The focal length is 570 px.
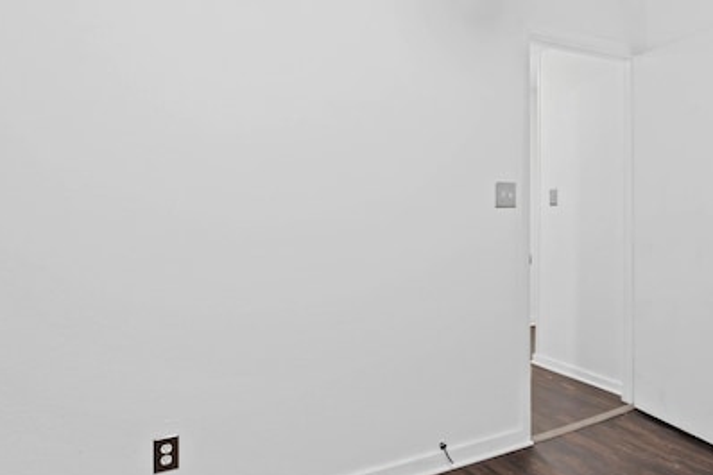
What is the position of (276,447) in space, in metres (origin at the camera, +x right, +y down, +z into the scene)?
(-0.30, 0.82, 2.37)

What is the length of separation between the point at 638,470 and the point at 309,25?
8.06ft

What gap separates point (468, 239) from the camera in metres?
2.69

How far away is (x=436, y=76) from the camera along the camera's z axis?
259 cm

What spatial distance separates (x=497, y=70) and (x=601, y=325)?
191cm

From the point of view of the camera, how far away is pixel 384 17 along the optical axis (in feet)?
8.14

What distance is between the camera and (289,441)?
2386mm

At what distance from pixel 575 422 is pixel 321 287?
174 cm

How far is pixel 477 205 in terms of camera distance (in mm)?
2706

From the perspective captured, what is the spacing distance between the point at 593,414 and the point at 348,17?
2536mm

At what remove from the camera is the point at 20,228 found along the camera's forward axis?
202 centimetres

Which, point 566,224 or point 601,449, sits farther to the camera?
point 566,224

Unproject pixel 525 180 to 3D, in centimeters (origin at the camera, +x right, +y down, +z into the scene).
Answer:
(87, -30, 282)

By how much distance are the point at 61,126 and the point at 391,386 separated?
162 cm

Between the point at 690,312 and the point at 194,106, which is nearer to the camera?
the point at 194,106

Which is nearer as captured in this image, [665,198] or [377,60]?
[377,60]

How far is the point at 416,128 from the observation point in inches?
101

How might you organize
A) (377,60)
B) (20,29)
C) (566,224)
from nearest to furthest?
(20,29), (377,60), (566,224)

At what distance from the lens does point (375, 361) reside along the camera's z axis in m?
2.52

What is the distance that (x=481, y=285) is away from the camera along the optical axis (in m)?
2.73

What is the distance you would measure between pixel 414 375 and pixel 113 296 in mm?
1271

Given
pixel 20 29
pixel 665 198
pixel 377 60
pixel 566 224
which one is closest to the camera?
pixel 20 29

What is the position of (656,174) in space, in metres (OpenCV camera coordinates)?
(1.70, -0.35, 3.01)
